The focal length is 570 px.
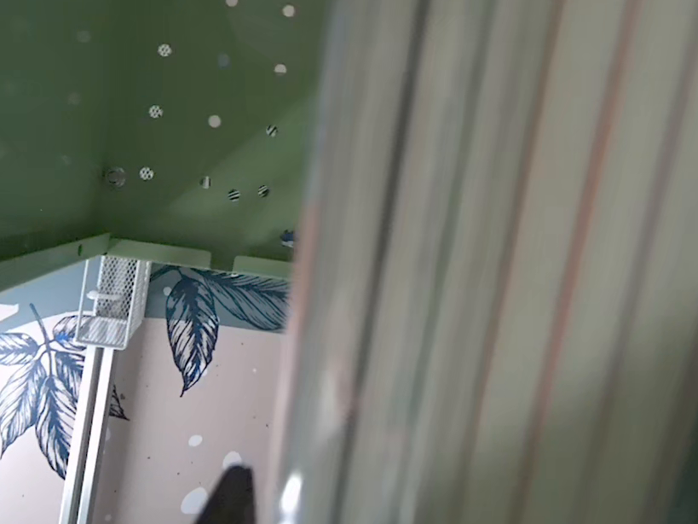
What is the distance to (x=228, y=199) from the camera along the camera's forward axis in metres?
0.30

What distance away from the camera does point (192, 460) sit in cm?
73.6

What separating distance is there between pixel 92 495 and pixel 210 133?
57.1cm

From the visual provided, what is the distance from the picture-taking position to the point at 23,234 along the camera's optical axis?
212 mm

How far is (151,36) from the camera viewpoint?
0.28 m

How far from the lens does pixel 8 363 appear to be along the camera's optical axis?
0.70 metres

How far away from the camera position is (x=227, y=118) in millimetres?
292

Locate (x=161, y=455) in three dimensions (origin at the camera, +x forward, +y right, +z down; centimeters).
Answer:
(73.1, -22.4, 20.9)

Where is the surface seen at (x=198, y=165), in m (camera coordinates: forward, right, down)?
(0.294, -0.078, -0.048)

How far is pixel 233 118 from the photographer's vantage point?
0.958 ft

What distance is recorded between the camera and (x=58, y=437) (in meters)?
0.72

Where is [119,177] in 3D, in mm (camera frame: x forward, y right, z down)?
(289, -116, -41)

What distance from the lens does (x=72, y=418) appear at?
28.16 inches
